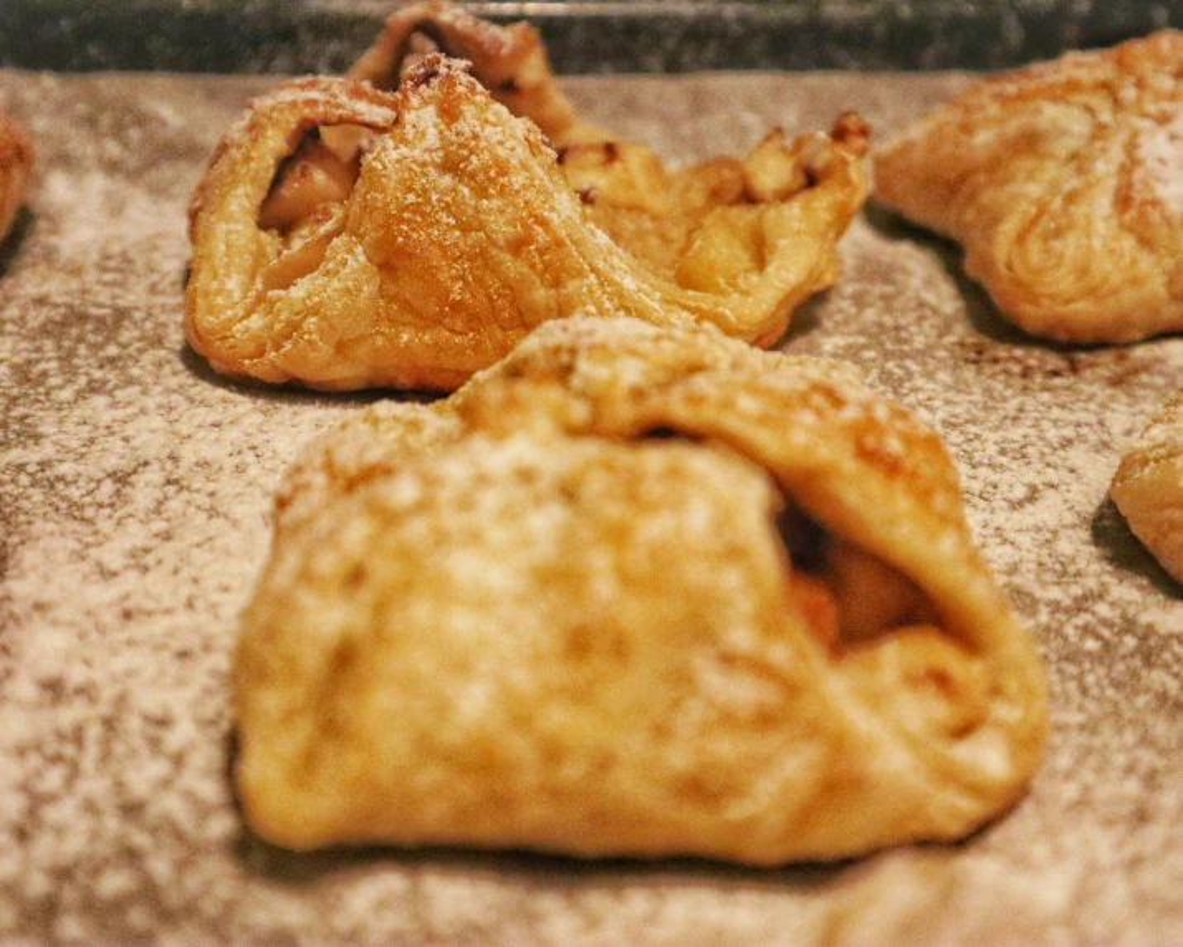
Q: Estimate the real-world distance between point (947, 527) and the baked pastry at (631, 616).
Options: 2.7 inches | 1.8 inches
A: 1.8 inches
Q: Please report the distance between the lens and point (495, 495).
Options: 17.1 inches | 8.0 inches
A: 8.0 inches
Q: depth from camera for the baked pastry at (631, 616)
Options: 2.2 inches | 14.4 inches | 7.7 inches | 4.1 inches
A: 7.7 inches
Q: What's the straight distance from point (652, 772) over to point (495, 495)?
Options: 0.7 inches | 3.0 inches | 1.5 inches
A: 1.5 inches
